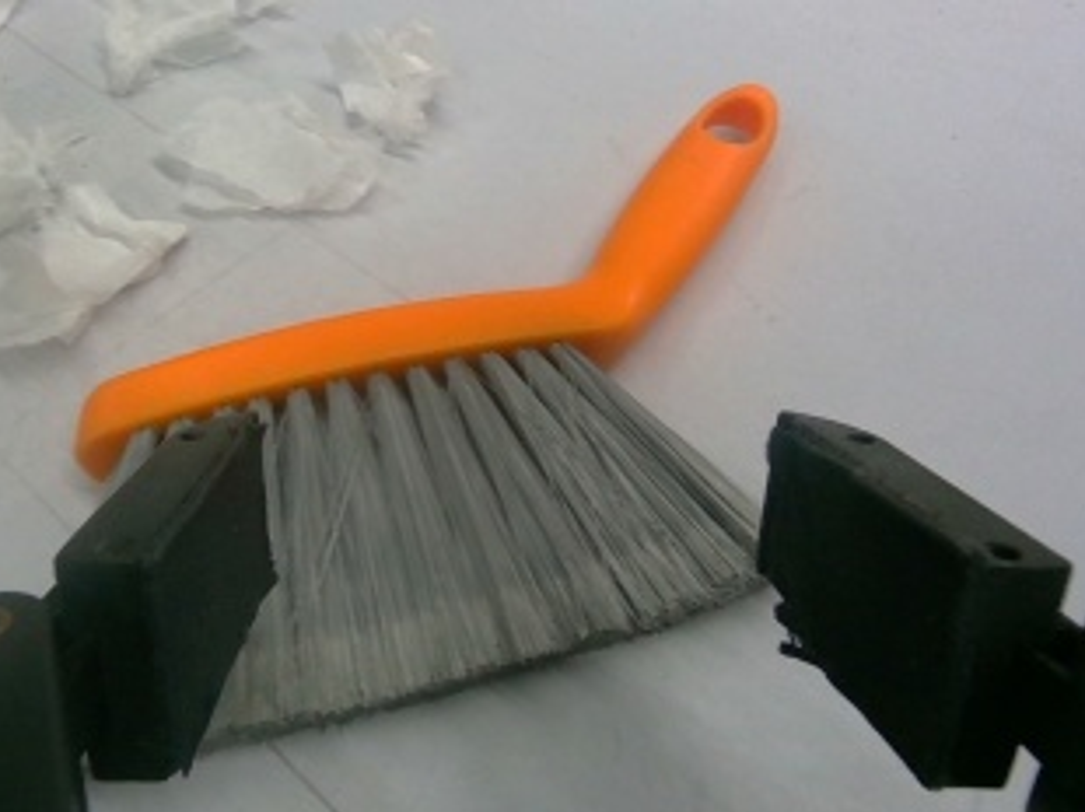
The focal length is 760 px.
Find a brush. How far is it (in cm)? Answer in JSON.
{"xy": [505, 526], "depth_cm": 14.2}
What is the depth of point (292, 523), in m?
0.136
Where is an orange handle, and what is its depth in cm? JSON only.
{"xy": [589, 313], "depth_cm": 16.7}
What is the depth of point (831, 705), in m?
0.135
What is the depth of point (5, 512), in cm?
15.5
